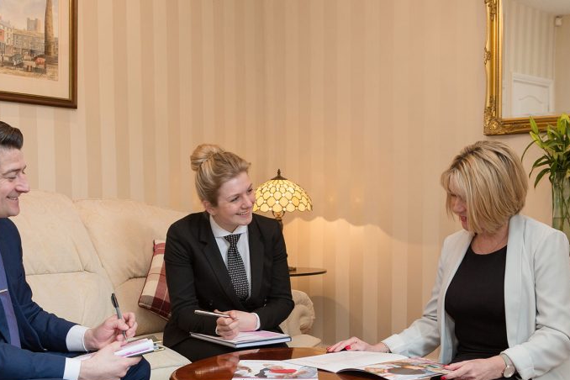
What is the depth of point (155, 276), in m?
3.029
